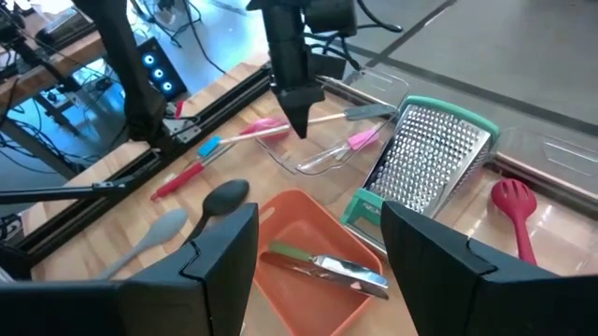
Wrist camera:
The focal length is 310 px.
**Seen from the wrist camera, if a straight sideways move brings the gripper against the upright grater, which side of the upright grater, right or left, stays untouched?**
right

**If the gripper needs to reach the upright grater, does it go left or right from the camera's viewpoint?**
right

